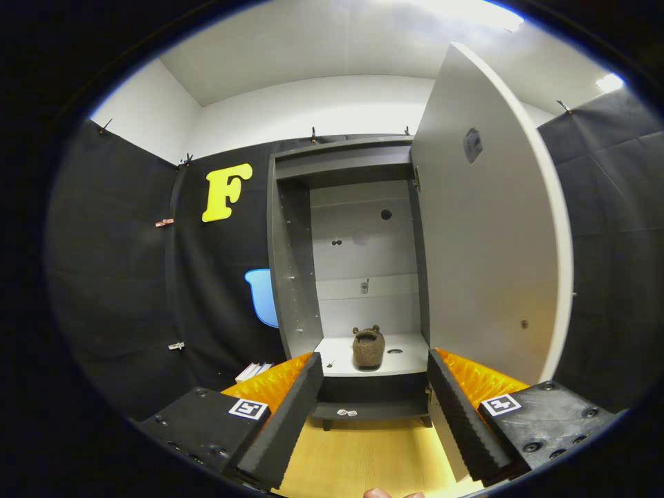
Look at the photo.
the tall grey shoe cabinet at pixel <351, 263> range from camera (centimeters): 77.9
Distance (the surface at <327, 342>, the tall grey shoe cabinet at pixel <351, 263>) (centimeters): 33.6
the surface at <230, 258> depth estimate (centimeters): 97.0
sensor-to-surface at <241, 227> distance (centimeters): 99.6
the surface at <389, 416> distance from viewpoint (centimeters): 45.8
